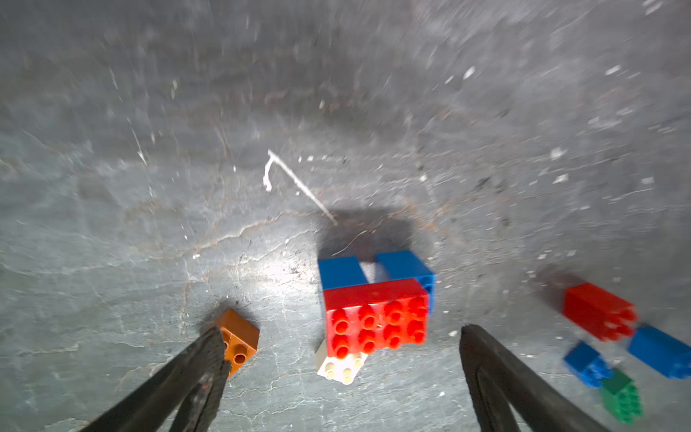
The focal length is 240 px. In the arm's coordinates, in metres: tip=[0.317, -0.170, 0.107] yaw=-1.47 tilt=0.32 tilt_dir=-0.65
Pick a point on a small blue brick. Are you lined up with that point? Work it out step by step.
Small blue brick: at (342, 273)
Where the gripper would land: (317, 248)
Gap right in the image ~ 0.014 m
Gap up in the image ~ -0.011 m
Image right, in the arm's axes = (cos(yaw), sin(yaw)) = (cos(-1.47), sin(-1.47)) = (0.101, -0.995)
Image up, in the arm's axes = (-sin(yaw), cos(yaw)) = (0.995, 0.101)
Move = gap right * image right + gap up * image up = 0.014 * (0.101, -0.995) + (-0.011) * (0.995, 0.101) = (-0.010, -0.015) m
New position = tip + move = (0.317, -0.170) + (-0.010, -0.015) = (0.307, -0.185) m
Distance to move = sqrt((-0.010)**2 + (-0.015)**2) = 0.018 m
Lined up (within 0.02 m)? 0.018 < 0.02, so yes
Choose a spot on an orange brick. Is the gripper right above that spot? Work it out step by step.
Orange brick: at (241, 333)
Where the gripper would land: (317, 248)
Gap right in the image ~ -0.059 m
Gap up in the image ~ -0.052 m
Image right, in the arm's axes = (cos(yaw), sin(yaw)) = (cos(-1.47), sin(-1.47)) = (0.101, -0.995)
Image up, in the arm's axes = (-sin(yaw), cos(yaw)) = (0.995, 0.101)
Move = gap right * image right + gap up * image up = -0.059 * (0.101, -0.995) + (-0.052) * (0.995, 0.101) = (-0.058, 0.053) m
New position = tip + move = (0.317, -0.170) + (-0.058, 0.053) = (0.259, -0.117) m
Distance to move = sqrt((-0.058)**2 + 0.053**2) = 0.079 m
Lined up (within 0.02 m)? 0.079 >= 0.02, so no
